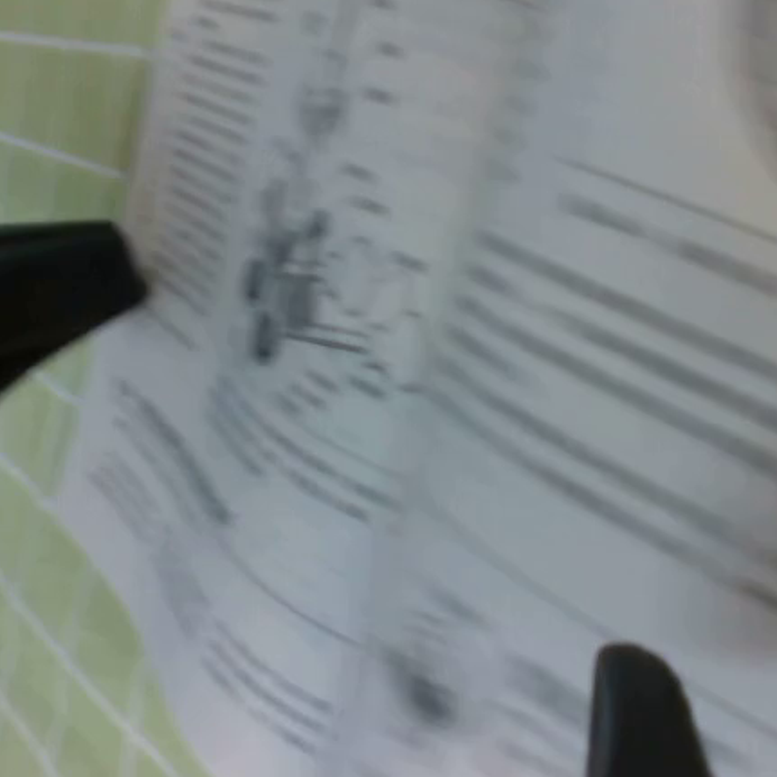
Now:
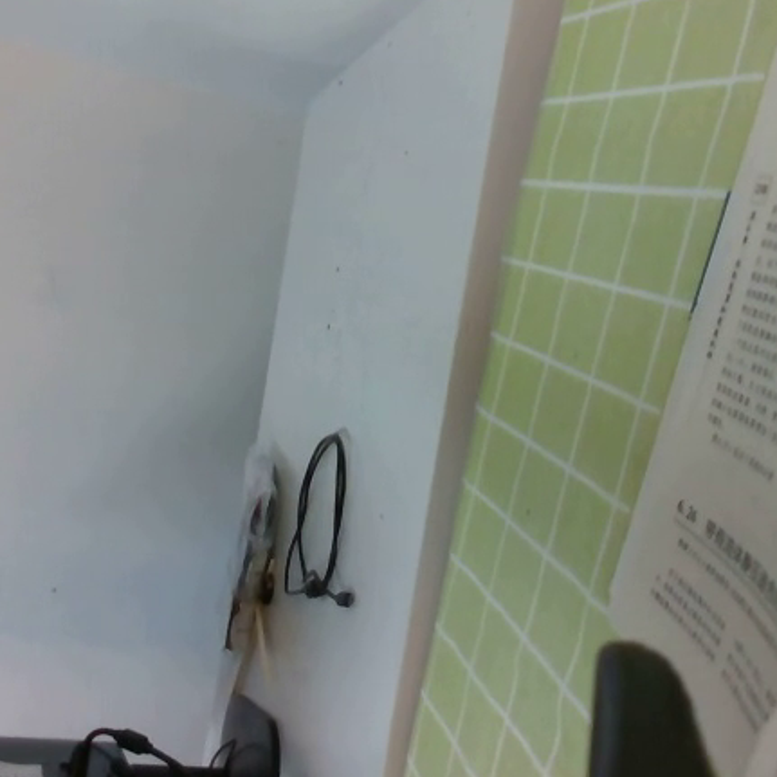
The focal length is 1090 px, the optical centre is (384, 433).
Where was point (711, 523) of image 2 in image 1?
[144, 401]
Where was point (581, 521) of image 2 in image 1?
[29, 415]
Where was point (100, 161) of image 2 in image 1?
out of view
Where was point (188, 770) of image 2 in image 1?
out of view
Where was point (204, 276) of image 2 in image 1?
out of view
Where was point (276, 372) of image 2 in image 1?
out of view
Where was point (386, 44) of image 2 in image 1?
out of view
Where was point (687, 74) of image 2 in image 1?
out of view
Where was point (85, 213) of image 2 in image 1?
out of view
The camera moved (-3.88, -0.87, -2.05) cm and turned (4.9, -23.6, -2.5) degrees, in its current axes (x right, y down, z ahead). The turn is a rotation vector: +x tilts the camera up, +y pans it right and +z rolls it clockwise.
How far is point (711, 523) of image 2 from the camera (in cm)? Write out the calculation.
Same point in image 1: (144, 401)
Lens distortion: small
Without the rotation = (144, 401) rotated by (-4.9, 23.6, 2.5) degrees = (599, 495)
Shift in x = 599 - 711 = -112 px
Pixels from centre = 599 - 384 = 215 px
Depth = (focal length * move right - pixels from centre * move ahead) / shift = (1090 * (-3.88) - 215 * (-2.05)) / (-112) = (-4229.2 - (-440.75)) / (-112) = -3788.45 / (-112) = 33.8 cm
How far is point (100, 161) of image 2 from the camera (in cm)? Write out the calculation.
Same point in image 1: out of view, so can't triangulate
Depth by eye ~ 124.8 cm
